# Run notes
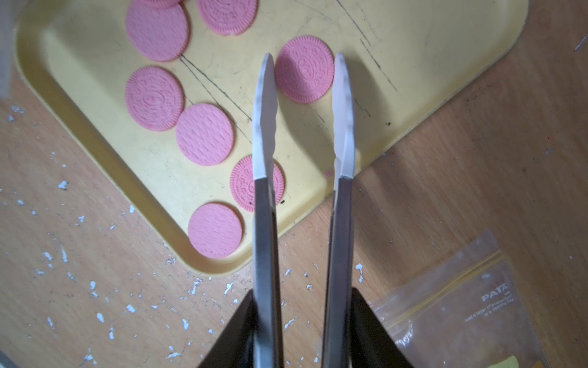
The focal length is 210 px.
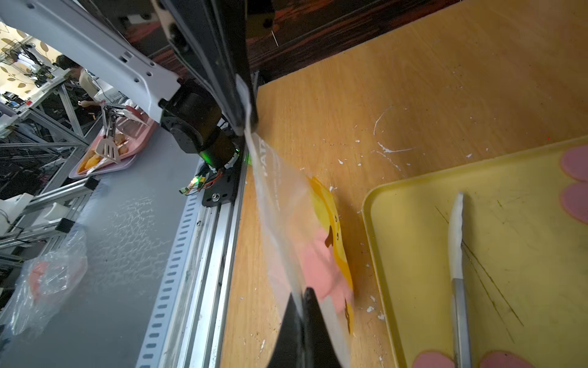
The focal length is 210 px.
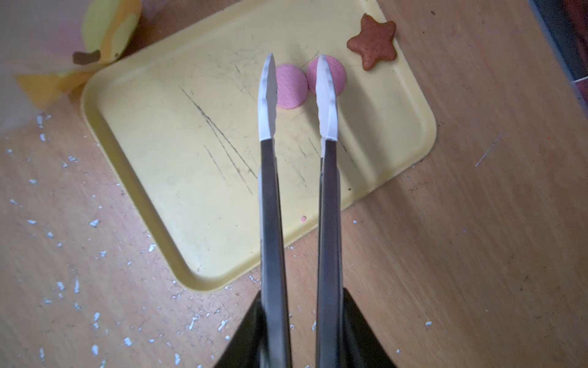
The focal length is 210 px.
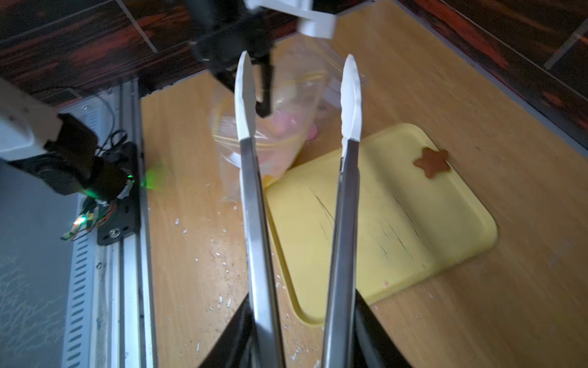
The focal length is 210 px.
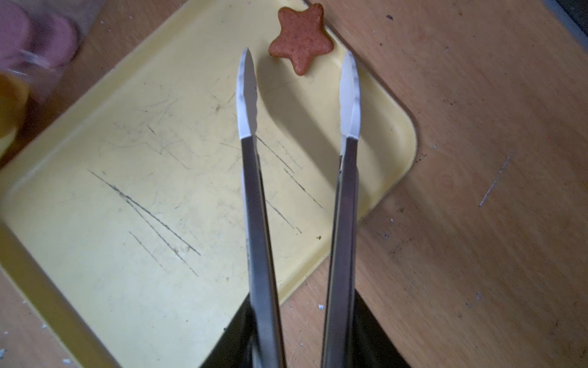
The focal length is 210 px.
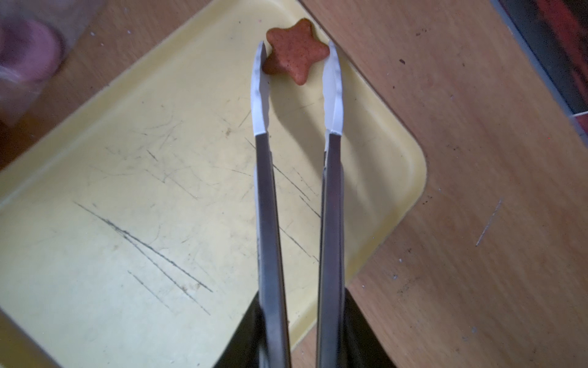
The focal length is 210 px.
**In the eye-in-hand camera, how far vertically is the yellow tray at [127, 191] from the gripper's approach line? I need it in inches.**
Just 0.5 inches up.

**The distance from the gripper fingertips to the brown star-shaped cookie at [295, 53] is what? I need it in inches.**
6.2 inches, roughly.

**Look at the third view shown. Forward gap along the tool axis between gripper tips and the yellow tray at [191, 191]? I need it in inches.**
4.6 inches along the approach axis.

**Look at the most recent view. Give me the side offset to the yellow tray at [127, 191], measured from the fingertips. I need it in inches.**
Just about 5.0 inches left.

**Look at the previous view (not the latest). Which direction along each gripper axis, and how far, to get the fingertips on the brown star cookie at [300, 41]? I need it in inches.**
It's 0.0 inches right, 4.3 inches up and 5.3 inches forward.

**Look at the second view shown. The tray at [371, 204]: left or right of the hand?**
Right, judging by the image.

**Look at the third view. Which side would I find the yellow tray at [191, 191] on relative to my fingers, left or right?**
Left!

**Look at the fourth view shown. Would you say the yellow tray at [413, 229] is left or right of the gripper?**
It's right for the yellow tray at [413, 229].

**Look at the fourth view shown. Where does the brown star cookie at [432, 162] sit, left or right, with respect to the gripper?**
I'd say right.

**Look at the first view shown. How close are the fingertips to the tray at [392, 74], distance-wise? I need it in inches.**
It measures 6.1 inches.

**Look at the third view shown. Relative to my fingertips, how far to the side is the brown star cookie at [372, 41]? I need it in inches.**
For the brown star cookie at [372, 41]: 3.0 inches right.

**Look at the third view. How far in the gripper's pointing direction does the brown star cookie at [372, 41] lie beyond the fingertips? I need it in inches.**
Around 7.6 inches to go.

